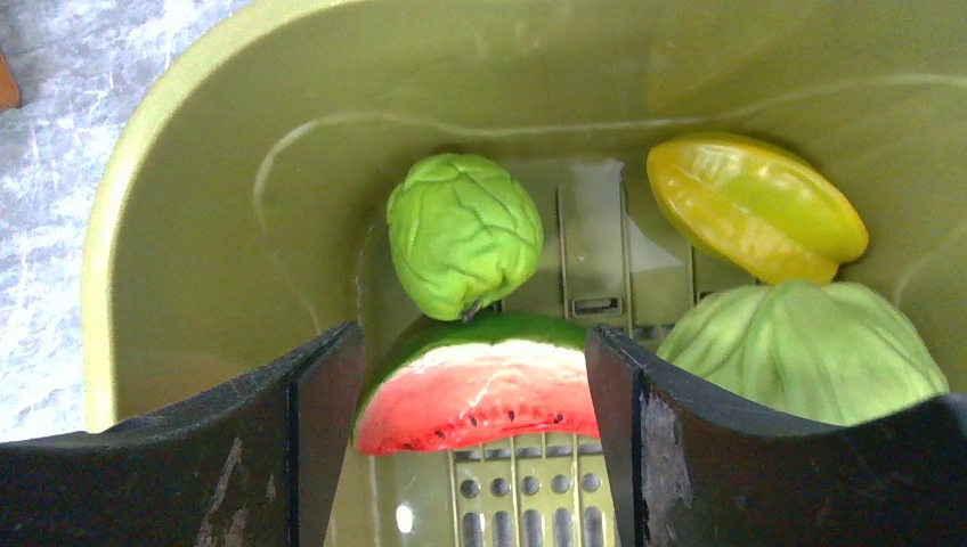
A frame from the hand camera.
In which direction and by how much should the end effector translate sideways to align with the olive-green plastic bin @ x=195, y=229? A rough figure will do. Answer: 3 inches to the left to line up with the olive-green plastic bin.
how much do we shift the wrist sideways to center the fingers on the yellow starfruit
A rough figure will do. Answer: Close to 4 inches to the right.
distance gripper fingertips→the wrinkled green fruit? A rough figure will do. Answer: That's about 2 inches.
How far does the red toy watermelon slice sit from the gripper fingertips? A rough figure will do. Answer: It measures 3 inches.
